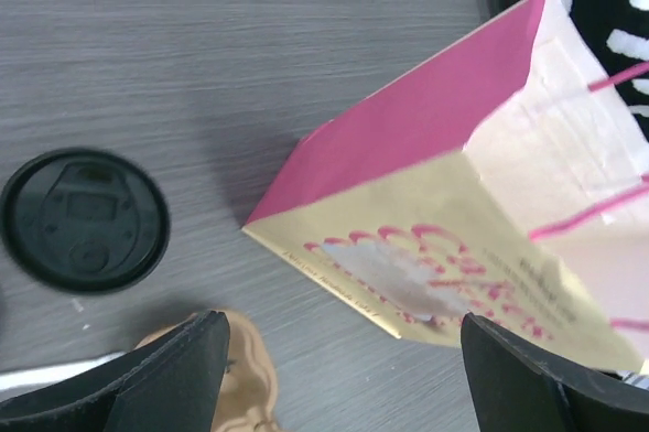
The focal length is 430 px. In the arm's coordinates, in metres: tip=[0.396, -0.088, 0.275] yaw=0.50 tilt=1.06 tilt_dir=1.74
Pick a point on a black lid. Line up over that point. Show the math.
Black lid: pixel (84, 215)
Going straight down, the gripper lands at: (194, 312)
Gap right in the picture ~ -0.082 m
Gap up in the picture ~ 0.056 m
Picture right, in the arm's axes = (cos(yaw), sin(yaw)) = (cos(0.50), sin(0.50)) = (0.878, 0.479)
Picture up, in the arm's axes = (-sin(yaw), cos(yaw)) = (-0.479, 0.878)
Move = gap right * picture right + gap up * picture up = -0.082 * (0.878, 0.479) + 0.056 * (-0.479, 0.878) = (-0.099, 0.010) m
Target = tip + move = (0.396, -0.088) + (-0.099, 0.010) = (0.297, -0.078) m
Distance to move = sqrt((-0.099)**2 + 0.010**2) = 0.100 m
Lined up already (within 0.02 m)? 0.100 >= 0.02, so no
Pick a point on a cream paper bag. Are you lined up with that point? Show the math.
Cream paper bag: pixel (408, 204)
Going straight down, the gripper lands at: (194, 312)
Gap right in the picture ~ 0.061 m
Gap up in the picture ~ 0.057 m
Picture right, in the arm's axes = (cos(yaw), sin(yaw)) = (cos(0.50), sin(0.50)) = (0.878, 0.479)
Picture up, in the arm's axes = (-sin(yaw), cos(yaw)) = (-0.479, 0.878)
Move = gap right * picture right + gap up * picture up = 0.061 * (0.878, 0.479) + 0.057 * (-0.479, 0.878) = (0.026, 0.079) m
Target = tip + move = (0.396, -0.088) + (0.026, 0.079) = (0.422, -0.009) m
Distance to move = sqrt(0.026**2 + 0.079**2) = 0.083 m
Lined up (within 0.02 m)? 0.083 >= 0.02, so no
